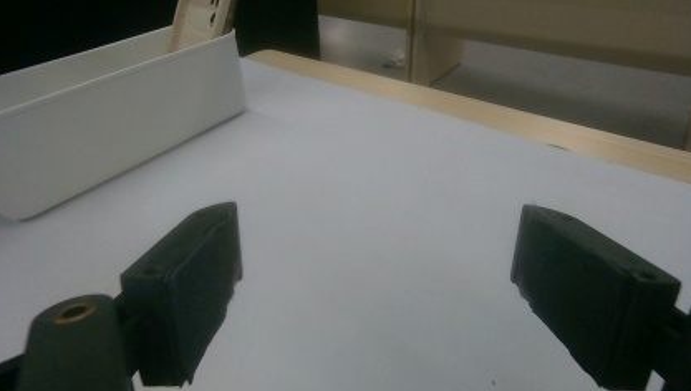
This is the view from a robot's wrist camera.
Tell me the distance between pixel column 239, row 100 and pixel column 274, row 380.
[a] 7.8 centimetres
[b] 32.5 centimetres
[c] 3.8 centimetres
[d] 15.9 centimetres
b
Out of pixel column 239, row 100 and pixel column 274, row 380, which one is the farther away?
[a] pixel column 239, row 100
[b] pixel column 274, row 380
a
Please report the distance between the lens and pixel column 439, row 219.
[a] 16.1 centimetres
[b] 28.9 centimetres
b
